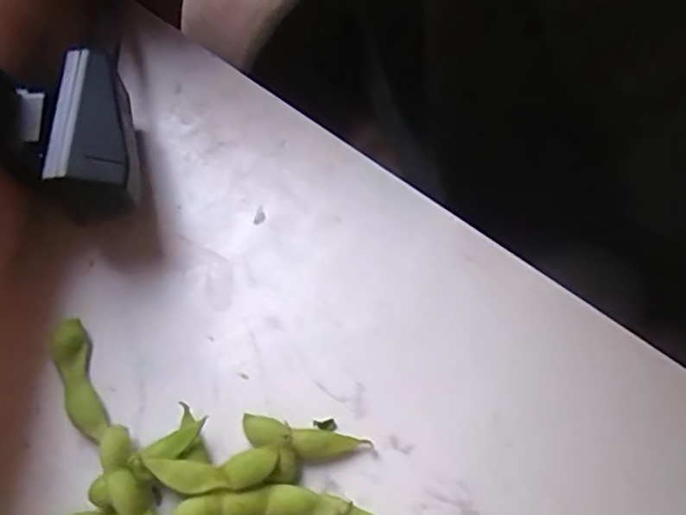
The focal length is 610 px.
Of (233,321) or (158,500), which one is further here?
(233,321)

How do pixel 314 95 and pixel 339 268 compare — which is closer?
pixel 339 268

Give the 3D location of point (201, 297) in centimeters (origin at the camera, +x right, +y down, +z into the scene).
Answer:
(-5.9, 1.7, 25.5)

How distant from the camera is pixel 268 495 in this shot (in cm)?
21.1

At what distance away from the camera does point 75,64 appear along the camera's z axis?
25.1 cm

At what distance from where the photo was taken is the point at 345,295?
252mm

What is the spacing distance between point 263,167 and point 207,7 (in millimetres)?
239

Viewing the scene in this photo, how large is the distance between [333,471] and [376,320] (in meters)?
0.061

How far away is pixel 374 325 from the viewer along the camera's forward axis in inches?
9.70

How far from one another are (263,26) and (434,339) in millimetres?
291

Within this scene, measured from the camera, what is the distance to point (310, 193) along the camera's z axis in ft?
0.888

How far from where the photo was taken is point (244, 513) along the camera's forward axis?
0.688 feet

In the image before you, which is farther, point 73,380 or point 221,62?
point 221,62

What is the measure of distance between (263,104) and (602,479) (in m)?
0.214

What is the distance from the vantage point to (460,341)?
24.1 centimetres

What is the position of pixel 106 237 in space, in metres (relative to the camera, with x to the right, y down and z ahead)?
(-0.103, -0.009, 0.267)

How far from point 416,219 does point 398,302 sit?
0.039m

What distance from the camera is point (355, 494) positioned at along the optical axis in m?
0.219

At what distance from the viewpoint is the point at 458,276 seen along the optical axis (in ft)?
0.825

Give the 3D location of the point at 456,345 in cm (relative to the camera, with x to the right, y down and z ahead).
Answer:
(4.5, 3.5, 24.1)

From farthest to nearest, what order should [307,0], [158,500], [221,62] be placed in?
[307,0]
[221,62]
[158,500]

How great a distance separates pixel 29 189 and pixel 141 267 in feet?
0.173

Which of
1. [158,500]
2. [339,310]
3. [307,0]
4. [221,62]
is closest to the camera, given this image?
[158,500]
